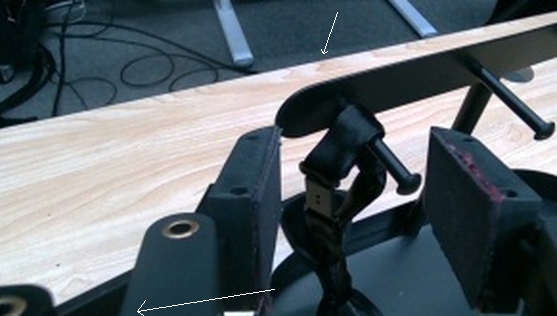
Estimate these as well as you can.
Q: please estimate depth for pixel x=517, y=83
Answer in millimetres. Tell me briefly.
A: Roughly 441 millimeters.
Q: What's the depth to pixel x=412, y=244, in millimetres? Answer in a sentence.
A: I'd say 317 millimeters.
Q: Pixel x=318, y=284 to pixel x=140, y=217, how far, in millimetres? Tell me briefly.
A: Estimated: 148 millimeters.
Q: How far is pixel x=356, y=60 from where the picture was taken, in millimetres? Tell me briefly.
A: Approximately 466 millimeters.
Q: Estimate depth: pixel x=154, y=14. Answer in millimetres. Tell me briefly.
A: Estimated at 1638 millimeters.
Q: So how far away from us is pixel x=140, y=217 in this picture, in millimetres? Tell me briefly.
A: Close to 337 millimeters.
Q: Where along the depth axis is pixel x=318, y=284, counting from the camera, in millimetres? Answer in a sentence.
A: I'd say 298 millimeters.
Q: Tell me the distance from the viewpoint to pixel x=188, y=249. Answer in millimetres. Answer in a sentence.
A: The camera is 65 millimeters from pixel x=188, y=249.
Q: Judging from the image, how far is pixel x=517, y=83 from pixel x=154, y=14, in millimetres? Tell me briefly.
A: Approximately 1492 millimeters.
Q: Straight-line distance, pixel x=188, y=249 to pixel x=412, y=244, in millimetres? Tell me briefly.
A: ~282 millimeters
